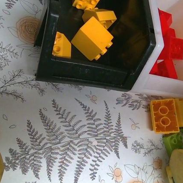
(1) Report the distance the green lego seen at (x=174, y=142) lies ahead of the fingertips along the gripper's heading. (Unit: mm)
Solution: 132
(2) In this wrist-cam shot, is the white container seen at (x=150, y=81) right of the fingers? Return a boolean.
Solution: true
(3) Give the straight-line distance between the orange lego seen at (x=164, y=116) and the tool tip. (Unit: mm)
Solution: 192
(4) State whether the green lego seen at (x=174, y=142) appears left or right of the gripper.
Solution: right
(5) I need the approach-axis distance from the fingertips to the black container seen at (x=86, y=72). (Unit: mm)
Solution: 107
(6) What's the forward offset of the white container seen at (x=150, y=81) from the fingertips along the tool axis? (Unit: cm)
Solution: 13.7
